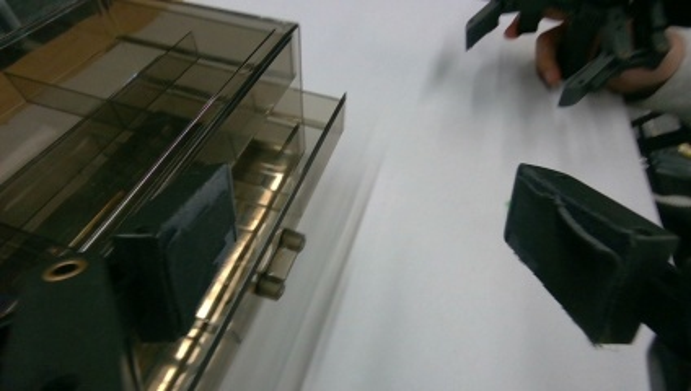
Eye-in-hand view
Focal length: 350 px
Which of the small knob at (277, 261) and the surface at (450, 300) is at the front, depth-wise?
The small knob at (277, 261), it seems.
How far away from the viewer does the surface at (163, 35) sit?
Looks like 0.213 meters.
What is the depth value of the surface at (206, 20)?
The depth is 0.200 meters.
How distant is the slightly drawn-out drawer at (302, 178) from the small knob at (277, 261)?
It comes to 0.043 meters.
